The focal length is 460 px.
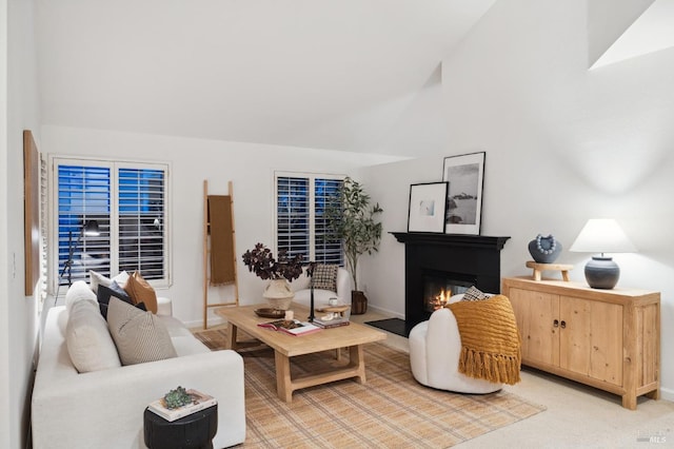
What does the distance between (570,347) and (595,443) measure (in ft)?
3.22

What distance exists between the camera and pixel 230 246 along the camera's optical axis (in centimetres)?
589

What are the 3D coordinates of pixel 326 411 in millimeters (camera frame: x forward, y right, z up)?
(3277, -72, -1346)

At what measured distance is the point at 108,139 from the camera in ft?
17.3

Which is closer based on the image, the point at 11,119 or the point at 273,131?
the point at 11,119

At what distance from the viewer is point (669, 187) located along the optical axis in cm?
345

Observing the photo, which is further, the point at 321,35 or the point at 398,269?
the point at 398,269

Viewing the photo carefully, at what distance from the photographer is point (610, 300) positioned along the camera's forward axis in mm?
3398

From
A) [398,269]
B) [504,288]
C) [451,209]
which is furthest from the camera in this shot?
[398,269]

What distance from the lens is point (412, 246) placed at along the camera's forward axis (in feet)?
19.5

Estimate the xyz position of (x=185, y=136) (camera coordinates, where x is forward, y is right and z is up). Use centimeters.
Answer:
(570, -189, 110)

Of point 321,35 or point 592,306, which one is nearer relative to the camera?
point 592,306

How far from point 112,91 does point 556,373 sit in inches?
196

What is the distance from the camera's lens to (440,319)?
11.8 feet

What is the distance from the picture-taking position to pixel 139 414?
7.79 feet

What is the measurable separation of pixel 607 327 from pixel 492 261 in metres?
1.50

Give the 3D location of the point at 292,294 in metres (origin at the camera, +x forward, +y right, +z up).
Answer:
(4.32, -0.42, -0.66)

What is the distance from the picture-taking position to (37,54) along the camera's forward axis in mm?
4000

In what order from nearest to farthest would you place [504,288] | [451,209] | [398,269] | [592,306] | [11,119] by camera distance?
1. [11,119]
2. [592,306]
3. [504,288]
4. [451,209]
5. [398,269]

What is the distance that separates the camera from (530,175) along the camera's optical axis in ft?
14.7

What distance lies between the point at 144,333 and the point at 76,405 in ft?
1.67

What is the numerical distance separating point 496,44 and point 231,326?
13.2 feet

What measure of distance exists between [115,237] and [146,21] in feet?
8.21
